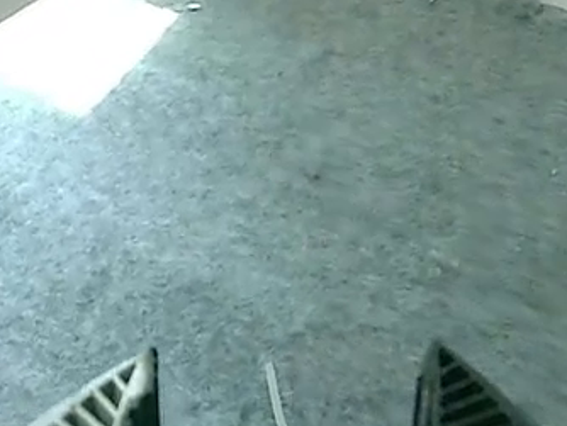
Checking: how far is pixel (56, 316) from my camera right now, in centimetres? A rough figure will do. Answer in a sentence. The range from the camera to pixel (56, 316) is 30 cm.
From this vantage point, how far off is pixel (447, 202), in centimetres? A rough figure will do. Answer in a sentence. Looking through the camera, pixel (447, 202) is about 35 cm away.
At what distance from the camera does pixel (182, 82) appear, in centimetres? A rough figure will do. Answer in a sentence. Seen from the camera, pixel (182, 82) lies at a depth of 43 cm.
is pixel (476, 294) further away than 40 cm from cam No
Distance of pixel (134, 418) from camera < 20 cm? Yes
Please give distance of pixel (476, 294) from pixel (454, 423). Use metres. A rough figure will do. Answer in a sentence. From pixel (476, 294) to pixel (454, 423) it is 0.21 m.
